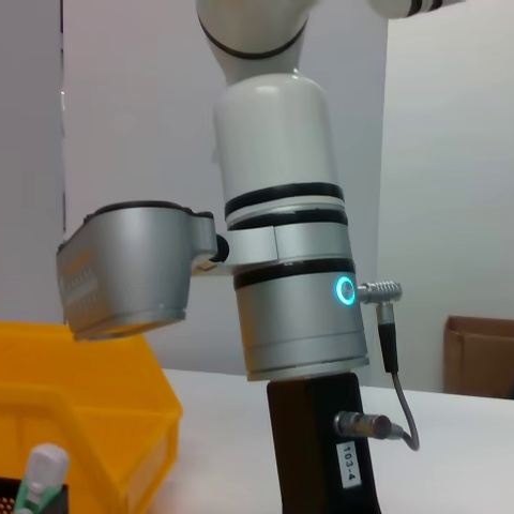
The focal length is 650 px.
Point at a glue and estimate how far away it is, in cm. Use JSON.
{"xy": [41, 475], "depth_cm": 26.6}
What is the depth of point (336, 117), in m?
0.823
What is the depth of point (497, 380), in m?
2.553
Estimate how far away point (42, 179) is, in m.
0.772
